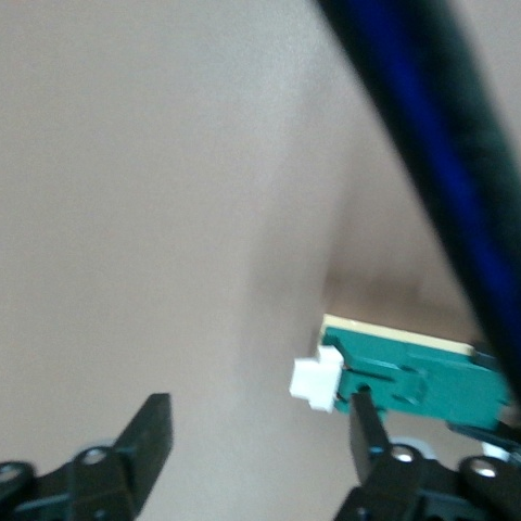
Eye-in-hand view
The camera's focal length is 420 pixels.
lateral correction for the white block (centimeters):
right 2.9
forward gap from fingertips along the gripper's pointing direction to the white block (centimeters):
8.9
